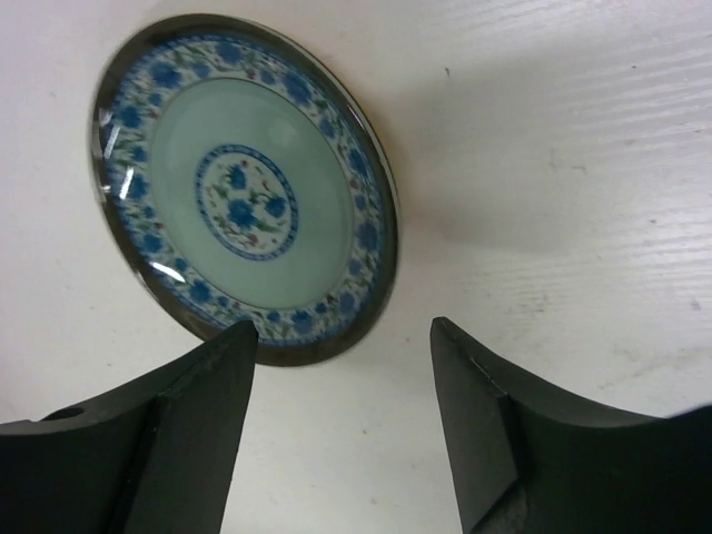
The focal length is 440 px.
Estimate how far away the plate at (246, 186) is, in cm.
17.1
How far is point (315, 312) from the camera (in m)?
0.20
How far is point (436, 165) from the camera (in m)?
0.16
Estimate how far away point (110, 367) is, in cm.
31.4
